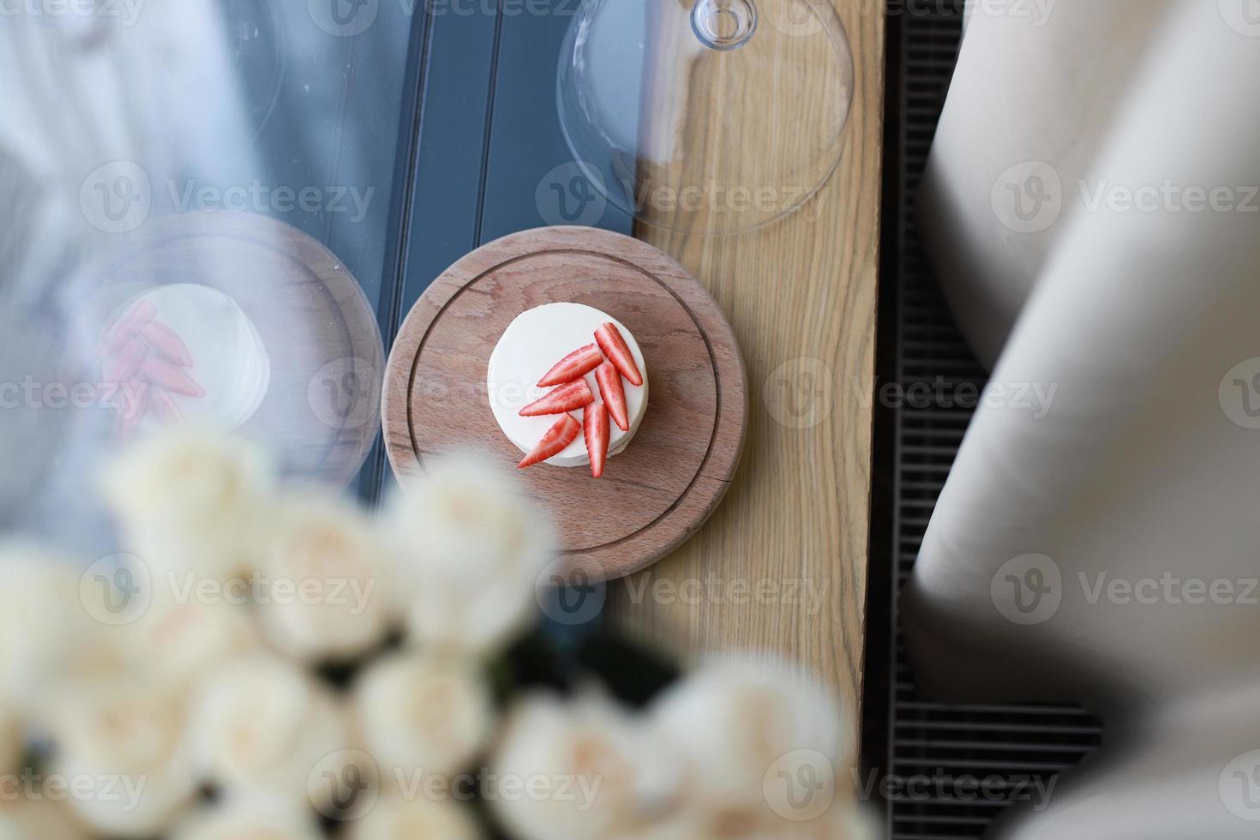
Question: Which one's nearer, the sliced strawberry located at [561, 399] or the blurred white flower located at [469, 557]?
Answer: Closer: the blurred white flower

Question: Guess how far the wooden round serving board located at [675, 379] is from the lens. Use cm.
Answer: Somewhere near 89.8 cm.

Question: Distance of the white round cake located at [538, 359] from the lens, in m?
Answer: Roughly 0.876 m from the viewpoint.

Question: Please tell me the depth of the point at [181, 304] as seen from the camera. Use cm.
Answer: 77.8 cm or so.

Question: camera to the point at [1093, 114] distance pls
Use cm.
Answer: That's 90.7 cm.

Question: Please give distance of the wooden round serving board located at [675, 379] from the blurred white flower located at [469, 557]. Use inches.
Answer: Straight line: 13.3 in.

